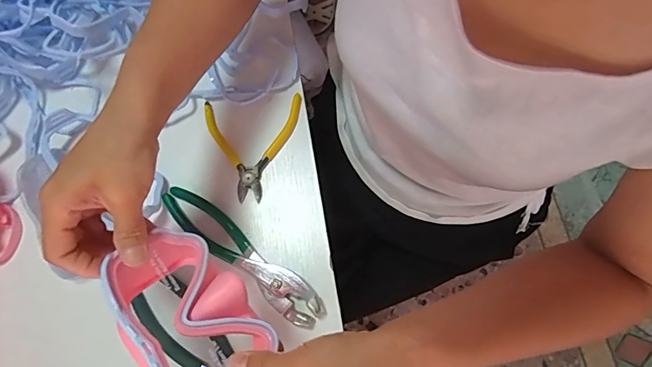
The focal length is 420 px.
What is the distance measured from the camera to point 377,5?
275 millimetres

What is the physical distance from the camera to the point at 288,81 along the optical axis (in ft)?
1.555

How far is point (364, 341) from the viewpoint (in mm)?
264

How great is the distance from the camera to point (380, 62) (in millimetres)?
306

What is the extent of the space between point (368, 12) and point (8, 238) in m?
0.445

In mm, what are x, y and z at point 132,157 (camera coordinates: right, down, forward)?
(-132, -18, 287)

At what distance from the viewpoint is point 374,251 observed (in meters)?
0.625

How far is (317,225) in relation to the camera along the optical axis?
1.435ft

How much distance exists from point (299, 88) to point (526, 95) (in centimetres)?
27.7

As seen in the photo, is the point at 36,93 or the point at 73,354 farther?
the point at 36,93

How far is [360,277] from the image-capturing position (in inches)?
24.48

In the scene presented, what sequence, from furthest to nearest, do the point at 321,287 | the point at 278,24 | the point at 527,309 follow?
the point at 278,24 > the point at 321,287 > the point at 527,309

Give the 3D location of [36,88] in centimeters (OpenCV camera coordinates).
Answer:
(-33.8, -11.1, 49.2)

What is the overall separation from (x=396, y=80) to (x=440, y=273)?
1.294 feet

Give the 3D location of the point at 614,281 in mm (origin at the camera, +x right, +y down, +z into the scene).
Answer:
(206, 70, 300)

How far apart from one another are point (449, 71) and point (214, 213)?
28.2cm

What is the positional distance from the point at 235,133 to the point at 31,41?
277mm

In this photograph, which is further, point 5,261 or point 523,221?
point 523,221

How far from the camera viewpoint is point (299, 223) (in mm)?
438

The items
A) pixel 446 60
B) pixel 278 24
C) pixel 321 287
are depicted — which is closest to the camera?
pixel 446 60

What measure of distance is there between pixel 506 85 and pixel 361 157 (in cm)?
26.7

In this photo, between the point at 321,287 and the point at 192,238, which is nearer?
the point at 192,238

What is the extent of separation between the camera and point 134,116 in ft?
0.968
